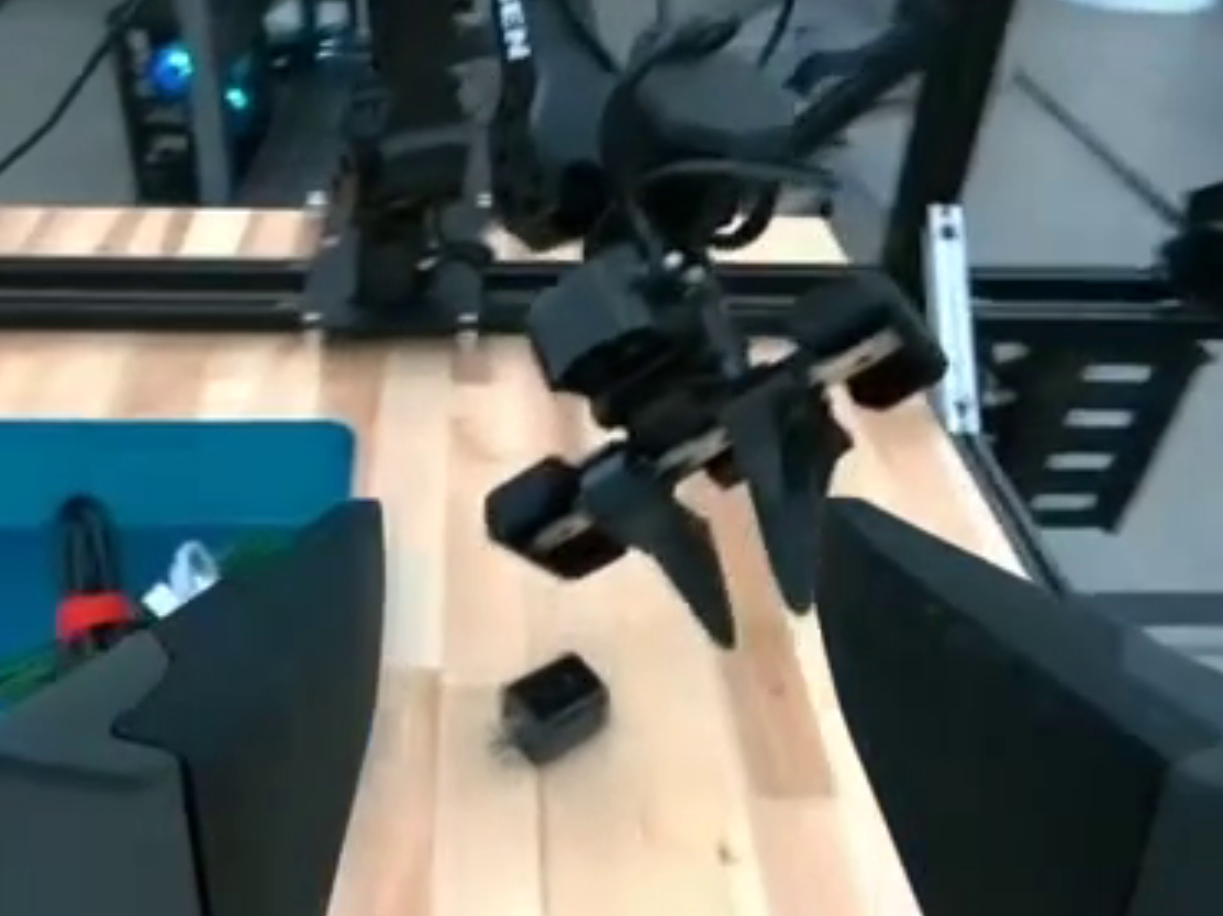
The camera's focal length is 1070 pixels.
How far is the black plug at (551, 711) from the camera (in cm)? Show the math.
True size ≈ 5.0 cm
Edges: (502, 736), (602, 686)
Apparent size = √((602 - 502)² + (736 - 686)²) = 112 px
Depth = focal length × true size / apparent size = 1070 × 5.0 / 112 = 47.8 cm
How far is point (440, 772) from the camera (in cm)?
47.4
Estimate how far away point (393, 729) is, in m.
0.493
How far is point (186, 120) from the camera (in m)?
2.533
